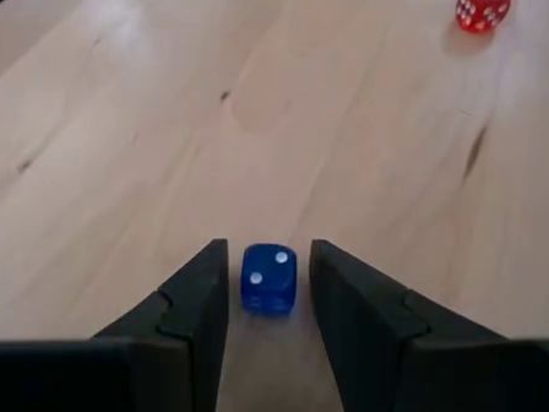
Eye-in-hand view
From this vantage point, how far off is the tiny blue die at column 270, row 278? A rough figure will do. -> approx. 10 cm
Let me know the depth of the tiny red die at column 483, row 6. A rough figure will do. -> approx. 15 cm
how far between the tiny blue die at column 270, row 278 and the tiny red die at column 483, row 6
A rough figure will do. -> approx. 14 cm
